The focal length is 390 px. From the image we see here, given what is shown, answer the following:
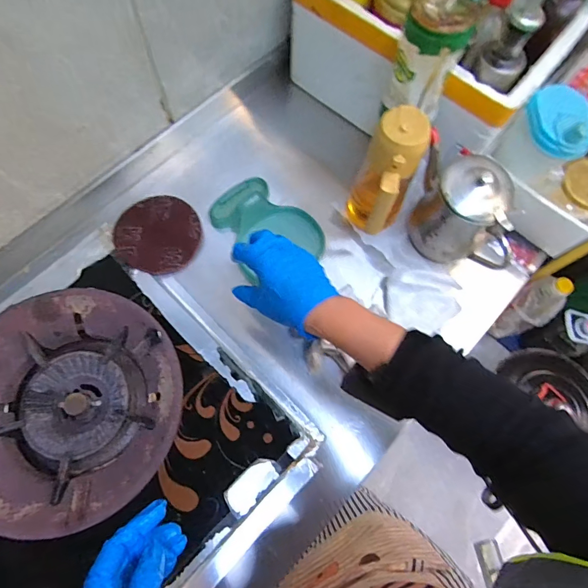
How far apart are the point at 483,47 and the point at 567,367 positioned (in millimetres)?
850

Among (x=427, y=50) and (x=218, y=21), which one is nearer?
(x=427, y=50)

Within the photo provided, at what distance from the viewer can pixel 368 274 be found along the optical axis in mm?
567

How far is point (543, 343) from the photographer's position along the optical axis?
1.117 m

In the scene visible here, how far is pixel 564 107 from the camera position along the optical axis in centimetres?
47.0

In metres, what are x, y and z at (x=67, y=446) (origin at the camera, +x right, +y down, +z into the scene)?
(-0.258, 0.174, 0.449)

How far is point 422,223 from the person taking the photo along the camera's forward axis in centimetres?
52.5

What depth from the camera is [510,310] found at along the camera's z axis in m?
1.130

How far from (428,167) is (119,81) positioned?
1.328 feet

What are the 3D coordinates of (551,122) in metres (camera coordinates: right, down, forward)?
(0.311, -0.206, 0.475)

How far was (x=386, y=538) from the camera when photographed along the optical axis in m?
0.543

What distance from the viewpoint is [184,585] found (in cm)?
43.9

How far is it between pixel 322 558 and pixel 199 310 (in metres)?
0.394

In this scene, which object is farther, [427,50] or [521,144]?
[521,144]

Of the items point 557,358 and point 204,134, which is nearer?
point 204,134

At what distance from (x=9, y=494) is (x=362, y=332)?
0.391 metres

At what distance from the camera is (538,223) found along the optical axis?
0.547 m

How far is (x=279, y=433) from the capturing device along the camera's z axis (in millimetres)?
487

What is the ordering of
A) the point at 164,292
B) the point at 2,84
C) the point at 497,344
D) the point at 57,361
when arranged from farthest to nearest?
1. the point at 497,344
2. the point at 164,292
3. the point at 57,361
4. the point at 2,84

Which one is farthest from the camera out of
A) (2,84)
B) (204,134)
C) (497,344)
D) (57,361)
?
(497,344)

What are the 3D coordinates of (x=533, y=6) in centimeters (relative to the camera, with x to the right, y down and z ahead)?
(25.0, -30.0, 41.2)

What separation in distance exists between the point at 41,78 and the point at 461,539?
1336 millimetres

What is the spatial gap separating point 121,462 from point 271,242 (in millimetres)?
279
